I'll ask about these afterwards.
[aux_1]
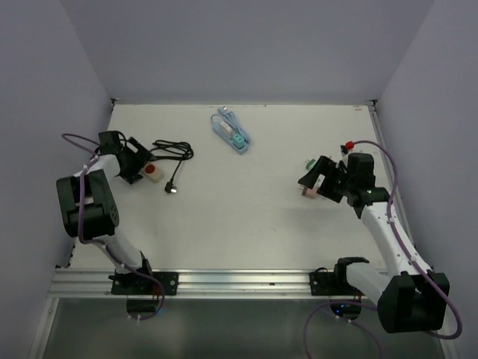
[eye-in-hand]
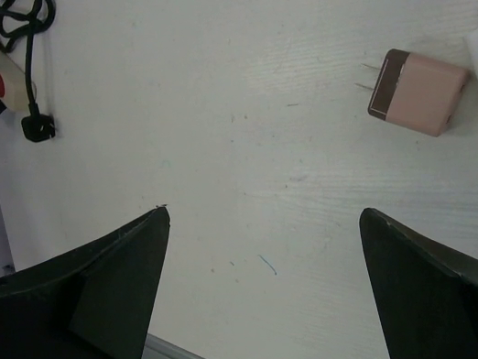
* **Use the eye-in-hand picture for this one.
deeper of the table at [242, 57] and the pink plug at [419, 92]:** The table
